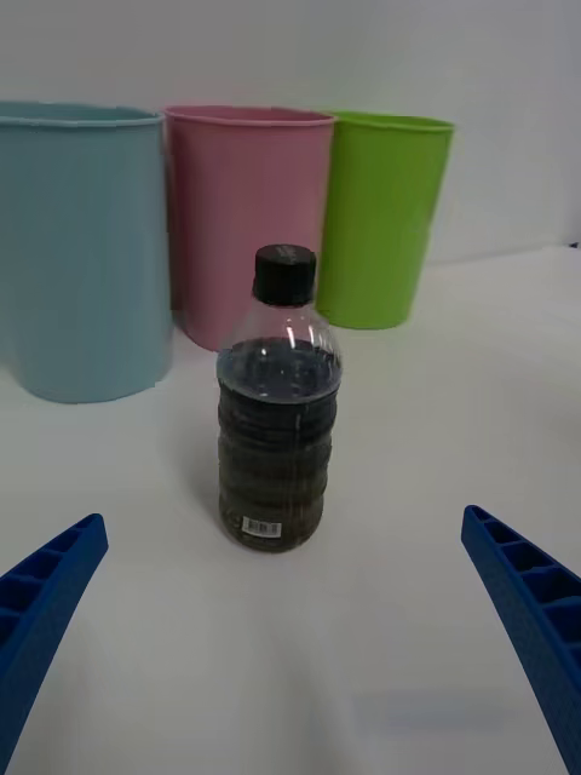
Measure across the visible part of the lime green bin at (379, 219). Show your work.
Physical size ≈ 25.9 cm
Opposite edges: (372, 328), (395, 116)
Size in the image = √((395 − 372)² + (328 − 116)²) = 213 px
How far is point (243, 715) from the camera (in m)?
0.218
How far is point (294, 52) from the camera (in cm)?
51.1
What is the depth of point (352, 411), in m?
0.443
